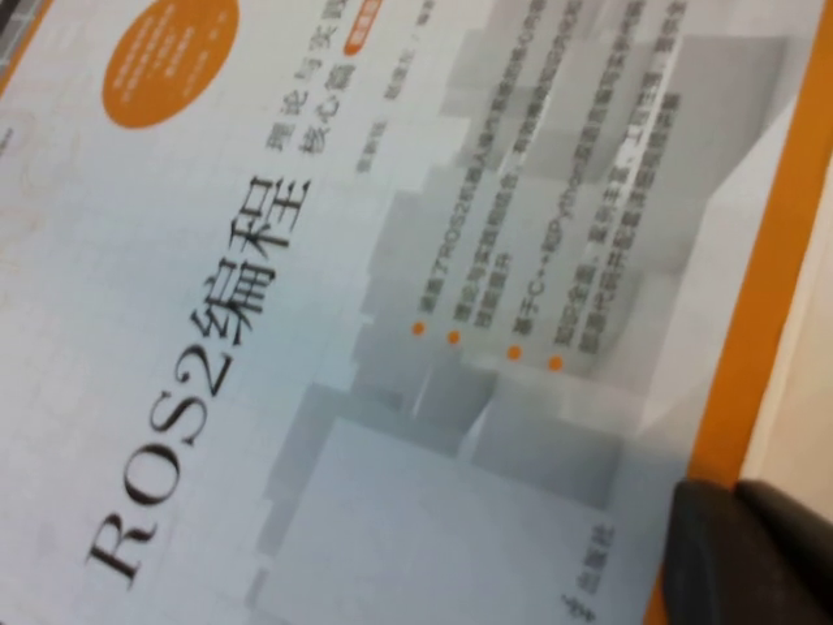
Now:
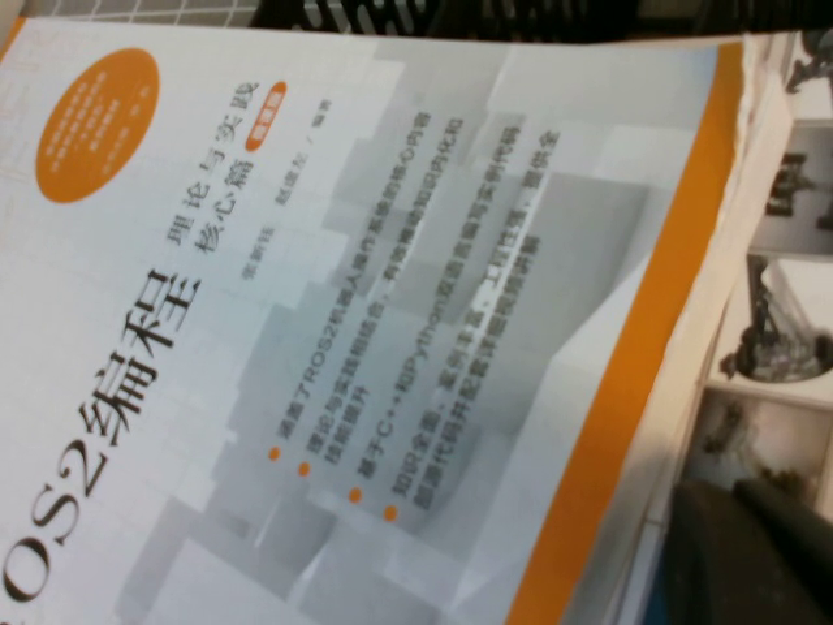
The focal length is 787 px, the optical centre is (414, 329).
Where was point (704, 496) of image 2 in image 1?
on the gripper
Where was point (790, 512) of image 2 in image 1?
on the gripper
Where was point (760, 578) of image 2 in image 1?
on the gripper
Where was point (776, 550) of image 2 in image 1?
on the gripper
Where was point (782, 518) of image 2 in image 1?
on the gripper
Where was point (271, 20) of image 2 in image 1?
out of view
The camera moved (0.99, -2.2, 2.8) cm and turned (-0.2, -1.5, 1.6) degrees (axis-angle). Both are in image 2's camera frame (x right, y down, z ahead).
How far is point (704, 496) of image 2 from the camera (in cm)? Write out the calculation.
Same point in image 1: it moves with the camera, so can't triangulate
Estimated depth: about 10.8 cm
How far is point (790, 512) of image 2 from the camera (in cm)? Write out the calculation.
Same point in image 1: it moves with the camera, so can't triangulate
Estimated depth: about 10.3 cm
